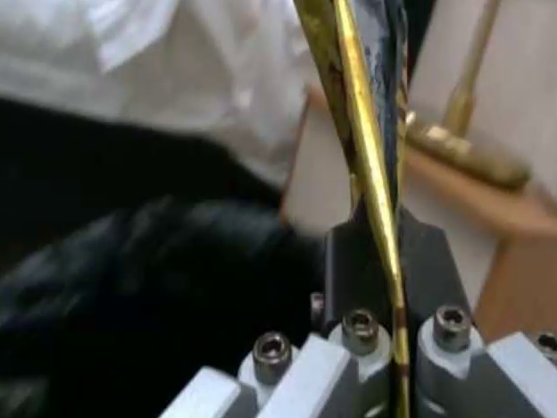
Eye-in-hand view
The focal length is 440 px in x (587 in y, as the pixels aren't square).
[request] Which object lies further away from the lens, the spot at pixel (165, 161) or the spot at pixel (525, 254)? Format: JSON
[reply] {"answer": "spot at pixel (165, 161)"}
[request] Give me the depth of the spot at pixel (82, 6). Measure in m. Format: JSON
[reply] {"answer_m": 0.525}
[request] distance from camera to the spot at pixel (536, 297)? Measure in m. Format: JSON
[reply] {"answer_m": 0.475}
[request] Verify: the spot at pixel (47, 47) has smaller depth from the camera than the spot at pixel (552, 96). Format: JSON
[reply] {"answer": true}
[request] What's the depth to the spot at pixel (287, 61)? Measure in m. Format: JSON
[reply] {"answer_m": 0.749}
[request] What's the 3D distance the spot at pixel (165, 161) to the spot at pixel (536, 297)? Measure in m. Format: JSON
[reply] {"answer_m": 0.567}
